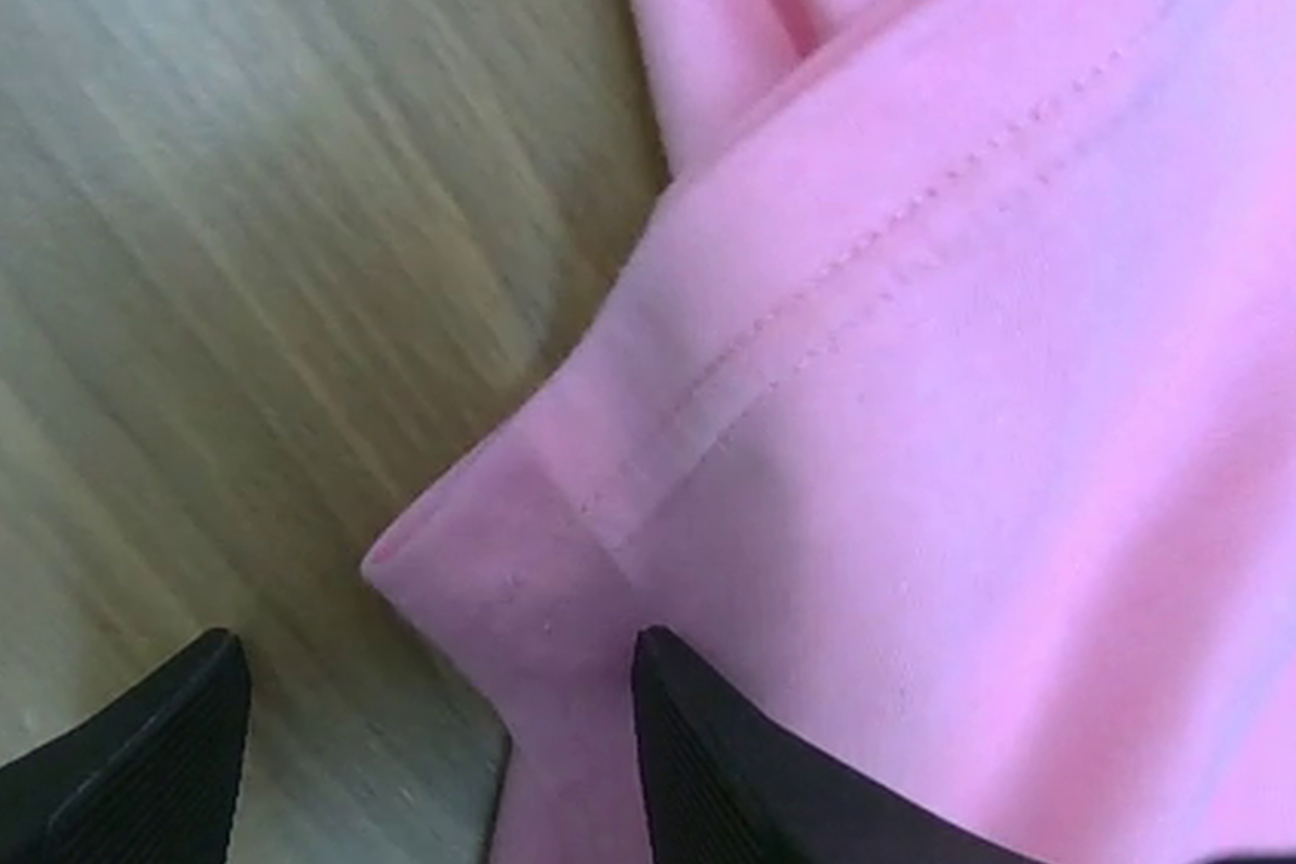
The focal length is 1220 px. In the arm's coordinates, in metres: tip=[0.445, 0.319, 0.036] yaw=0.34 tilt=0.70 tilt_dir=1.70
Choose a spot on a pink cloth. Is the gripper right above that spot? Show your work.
Pink cloth: pixel (1006, 396)
Where the gripper would land: (433, 652)
Gap right in the image ≈ 0.066 m
Gap up in the image ≈ 0.032 m
Image right, in the arm's axes = (cos(yaw), sin(yaw)) = (cos(0.34), sin(0.34)) = (0.943, 0.333)
Image up, in the arm's axes = (-sin(yaw), cos(yaw)) = (-0.333, 0.943)
Move = gap right · image right + gap up · image up = 0.066 · (0.943, 0.333) + 0.032 · (-0.333, 0.943) = (0.052, 0.052) m
Target = tip + move = (0.445, 0.319) + (0.052, 0.052) = (0.497, 0.371) m
Distance to move = √(0.052² + 0.052²) = 0.074 m
Lined up (within 0.02 m)? 0.074 ≥ 0.02, so no
